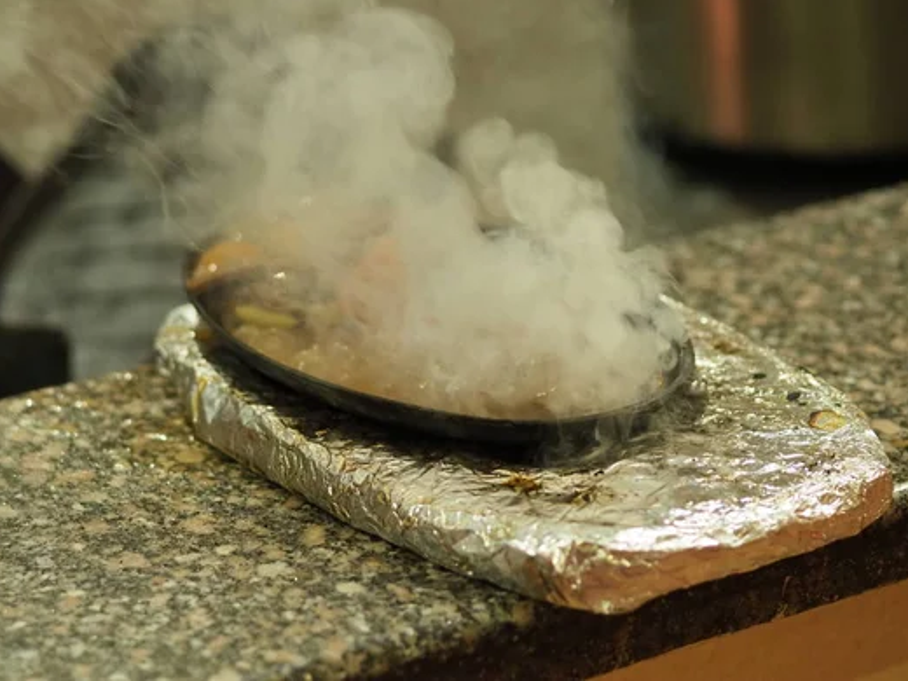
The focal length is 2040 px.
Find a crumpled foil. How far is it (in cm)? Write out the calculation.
Location: (571, 510)
Endpoints: (199, 437), (891, 495)
Size in the image = sqrt((891 - 199)^2 + (495 - 437)^2) = 694 px
True size: about 31.8 cm
Depth = focal length * true size / size in the image = 2040 * 31.8 / 694 = 93.5 cm
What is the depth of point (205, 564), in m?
0.939
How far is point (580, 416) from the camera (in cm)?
94.5
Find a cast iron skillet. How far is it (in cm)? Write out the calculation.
Location: (425, 416)
Endpoints: (215, 346), (645, 426)
Size in the image = sqrt((645 - 215)^2 + (426 - 346)^2) = 437 px
True size: about 20.6 cm
Depth = focal length * true size / size in the image = 2040 * 20.6 / 437 = 96.2 cm
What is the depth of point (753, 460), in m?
0.946
